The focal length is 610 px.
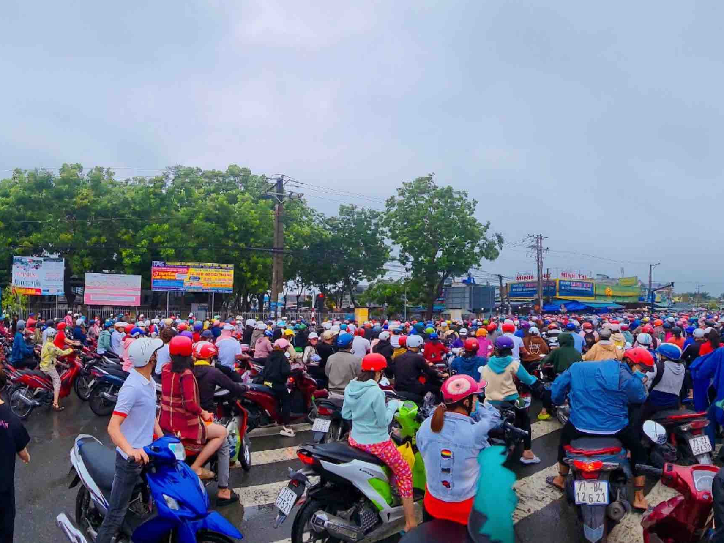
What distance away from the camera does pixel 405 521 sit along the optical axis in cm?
473

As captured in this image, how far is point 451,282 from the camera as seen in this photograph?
42666 mm

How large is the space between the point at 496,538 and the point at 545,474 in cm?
417

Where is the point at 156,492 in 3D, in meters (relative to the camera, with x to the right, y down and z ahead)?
(-1.30, 1.40, 3.95)

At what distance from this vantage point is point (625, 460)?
15.9 feet

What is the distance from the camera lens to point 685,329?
50.9 feet

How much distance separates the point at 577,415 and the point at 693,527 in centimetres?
163

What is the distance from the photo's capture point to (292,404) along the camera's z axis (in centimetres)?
973

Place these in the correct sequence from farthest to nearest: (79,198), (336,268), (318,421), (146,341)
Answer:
(336,268) → (79,198) → (318,421) → (146,341)

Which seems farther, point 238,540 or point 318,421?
point 318,421

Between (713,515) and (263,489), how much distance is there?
4803 millimetres

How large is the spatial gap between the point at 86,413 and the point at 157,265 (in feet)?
65.7

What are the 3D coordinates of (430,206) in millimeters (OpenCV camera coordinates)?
(3863, -3692, 34022)

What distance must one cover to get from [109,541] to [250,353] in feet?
26.2

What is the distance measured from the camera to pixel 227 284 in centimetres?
3101

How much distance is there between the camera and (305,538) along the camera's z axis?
4988 millimetres

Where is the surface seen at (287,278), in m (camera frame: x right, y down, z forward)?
(-4.95, 0.49, 41.10)

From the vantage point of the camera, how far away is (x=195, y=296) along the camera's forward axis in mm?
37450

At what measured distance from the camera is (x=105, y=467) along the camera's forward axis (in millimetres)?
4411

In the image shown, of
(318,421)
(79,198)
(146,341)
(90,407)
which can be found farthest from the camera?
(79,198)

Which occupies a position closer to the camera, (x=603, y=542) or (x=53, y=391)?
(x=603, y=542)

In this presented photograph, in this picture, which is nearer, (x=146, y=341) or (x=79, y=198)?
(x=146, y=341)

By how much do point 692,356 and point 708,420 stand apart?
4.20 meters
